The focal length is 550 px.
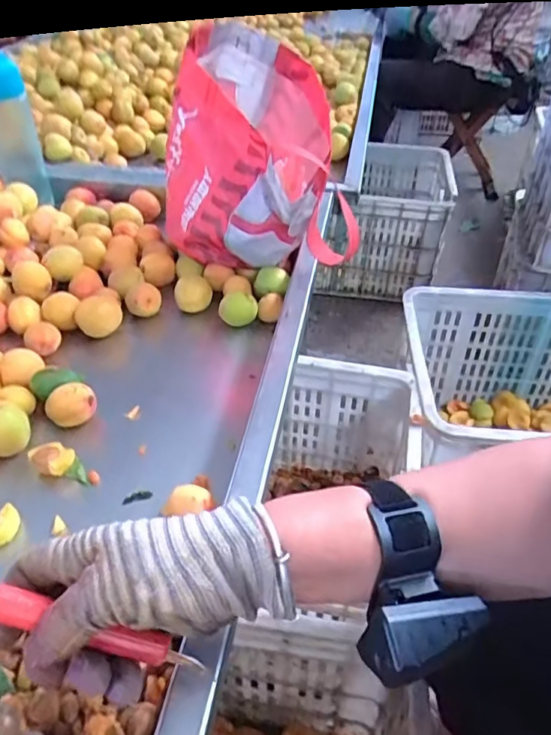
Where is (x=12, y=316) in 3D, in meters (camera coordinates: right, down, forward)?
(-0.300, -0.058, 0.629)

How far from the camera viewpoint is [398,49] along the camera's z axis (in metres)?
1.862

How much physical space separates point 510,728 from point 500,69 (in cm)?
124.4

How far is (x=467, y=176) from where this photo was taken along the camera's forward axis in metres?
1.573

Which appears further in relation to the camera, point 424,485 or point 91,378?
point 91,378

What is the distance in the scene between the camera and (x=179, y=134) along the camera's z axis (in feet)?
2.155

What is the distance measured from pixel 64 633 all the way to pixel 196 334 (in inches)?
16.86

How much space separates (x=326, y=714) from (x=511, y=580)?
15.97 inches

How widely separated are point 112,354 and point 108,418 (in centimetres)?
11.0

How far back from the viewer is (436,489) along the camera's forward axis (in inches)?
12.79

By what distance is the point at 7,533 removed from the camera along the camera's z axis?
44.1 cm

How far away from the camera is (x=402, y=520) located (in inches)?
11.86

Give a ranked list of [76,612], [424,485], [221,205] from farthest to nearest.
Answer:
[221,205]
[424,485]
[76,612]

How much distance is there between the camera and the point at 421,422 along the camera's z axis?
0.708 metres

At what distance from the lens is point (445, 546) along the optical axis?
0.311 metres

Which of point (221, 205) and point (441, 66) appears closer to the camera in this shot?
point (221, 205)

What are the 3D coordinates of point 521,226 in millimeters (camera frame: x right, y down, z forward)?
(466, -267, 1046)

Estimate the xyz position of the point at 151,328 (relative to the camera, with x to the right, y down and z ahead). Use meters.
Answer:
(-0.150, -0.048, 0.665)

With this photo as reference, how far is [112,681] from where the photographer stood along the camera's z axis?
0.274 m

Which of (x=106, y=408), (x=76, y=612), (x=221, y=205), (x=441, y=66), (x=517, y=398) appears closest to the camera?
(x=76, y=612)

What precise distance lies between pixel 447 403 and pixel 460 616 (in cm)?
81.1

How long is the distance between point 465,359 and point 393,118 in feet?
2.733

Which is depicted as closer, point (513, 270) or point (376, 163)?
point (513, 270)
